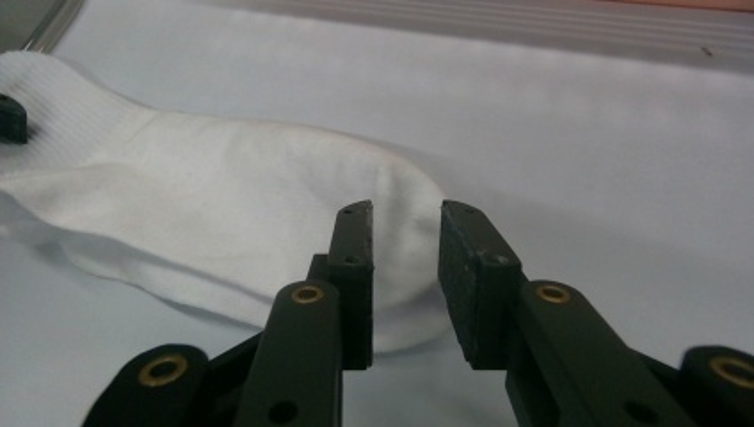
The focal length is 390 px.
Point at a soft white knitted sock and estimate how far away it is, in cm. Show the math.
Location: (187, 201)
Edge pixels: (192, 304), (241, 122)
Size in pixels = √((241 - 192)² + (304 - 122)²) = 188 px
True size ≈ 7.9 cm
Distance from the camera = focal length × true size / size in pixels = 390 × 7.9 / 188 = 16.4 cm
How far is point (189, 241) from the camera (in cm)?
14.7
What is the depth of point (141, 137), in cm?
18.3
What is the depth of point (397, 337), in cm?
13.0
